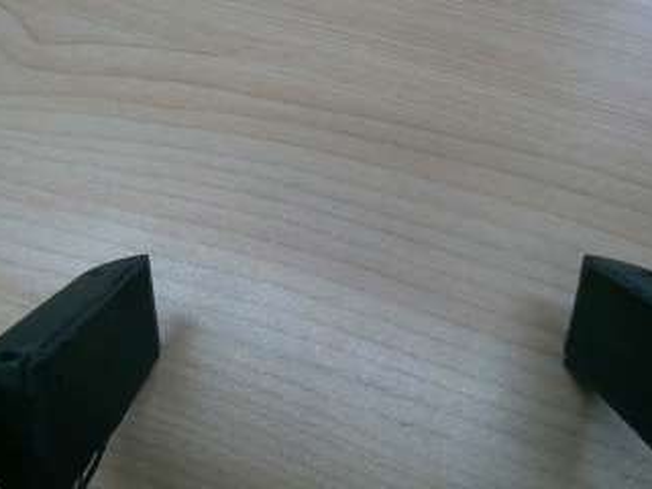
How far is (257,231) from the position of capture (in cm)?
11.2

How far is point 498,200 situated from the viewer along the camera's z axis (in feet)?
0.383

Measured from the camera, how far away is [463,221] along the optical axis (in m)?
0.114

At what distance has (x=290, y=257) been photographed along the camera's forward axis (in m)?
0.109

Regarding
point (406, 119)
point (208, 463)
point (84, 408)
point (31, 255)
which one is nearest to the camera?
point (84, 408)

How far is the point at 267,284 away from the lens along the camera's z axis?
0.106 meters

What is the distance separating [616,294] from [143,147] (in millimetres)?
117

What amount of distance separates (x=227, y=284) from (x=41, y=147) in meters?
0.070

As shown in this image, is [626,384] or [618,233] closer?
[626,384]

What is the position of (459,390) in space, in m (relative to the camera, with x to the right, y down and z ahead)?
(0.029, 0.031, 0.095)

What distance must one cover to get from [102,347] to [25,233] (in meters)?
0.065

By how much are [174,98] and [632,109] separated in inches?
5.39

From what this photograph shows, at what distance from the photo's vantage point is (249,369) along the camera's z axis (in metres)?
0.097

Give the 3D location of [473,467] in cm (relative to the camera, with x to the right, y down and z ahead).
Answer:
(3.0, 4.5, 8.9)

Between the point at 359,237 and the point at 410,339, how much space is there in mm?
28

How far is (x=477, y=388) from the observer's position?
96 millimetres

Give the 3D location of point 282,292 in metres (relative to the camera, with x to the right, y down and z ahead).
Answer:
(-0.010, 0.011, 0.105)

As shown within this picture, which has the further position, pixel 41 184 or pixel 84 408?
pixel 41 184

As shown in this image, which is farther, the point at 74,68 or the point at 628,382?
the point at 74,68

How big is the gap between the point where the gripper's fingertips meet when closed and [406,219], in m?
0.018

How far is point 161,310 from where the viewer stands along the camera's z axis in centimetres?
10.3

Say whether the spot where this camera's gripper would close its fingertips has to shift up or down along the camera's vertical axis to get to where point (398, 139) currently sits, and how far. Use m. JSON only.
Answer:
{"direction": "up", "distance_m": 0.036}

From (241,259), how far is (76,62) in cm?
9.1

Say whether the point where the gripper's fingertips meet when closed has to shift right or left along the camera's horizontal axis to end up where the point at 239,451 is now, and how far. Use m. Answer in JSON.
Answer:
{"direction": "left", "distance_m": 0.026}

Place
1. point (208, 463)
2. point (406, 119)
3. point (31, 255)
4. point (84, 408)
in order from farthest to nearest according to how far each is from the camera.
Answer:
point (406, 119) → point (31, 255) → point (208, 463) → point (84, 408)

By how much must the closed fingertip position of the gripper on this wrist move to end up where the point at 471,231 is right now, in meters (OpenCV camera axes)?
(0.029, -0.010, 0.000)

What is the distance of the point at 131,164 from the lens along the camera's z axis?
12.2 centimetres
